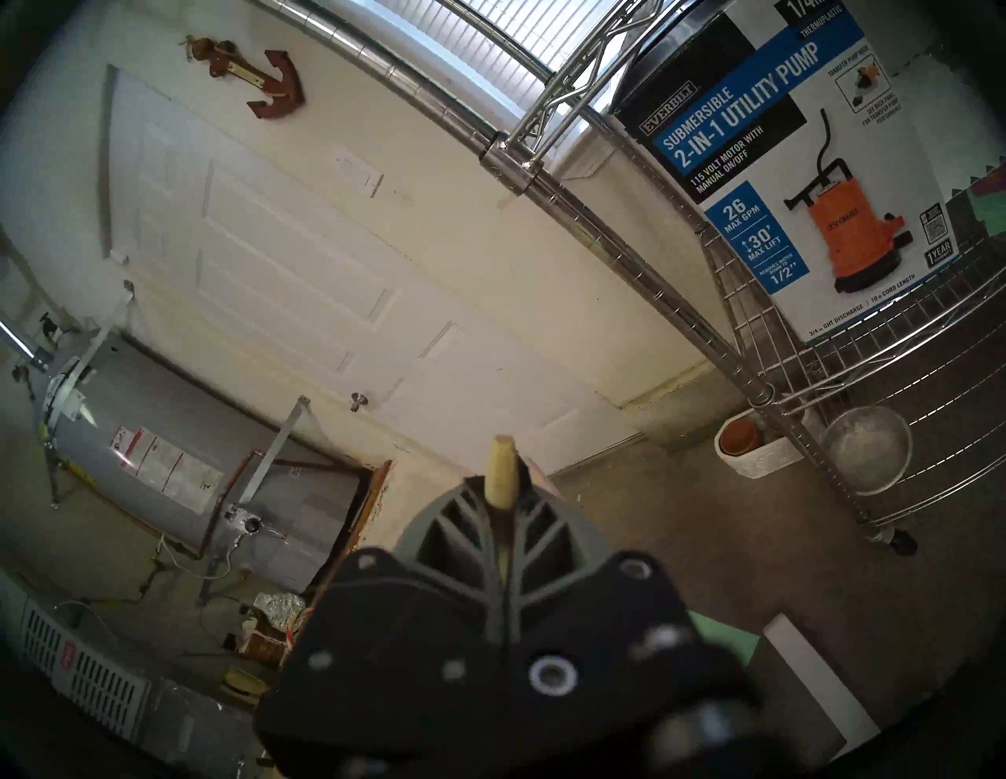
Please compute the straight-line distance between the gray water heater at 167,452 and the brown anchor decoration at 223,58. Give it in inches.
Straight line: 54.5 inches.
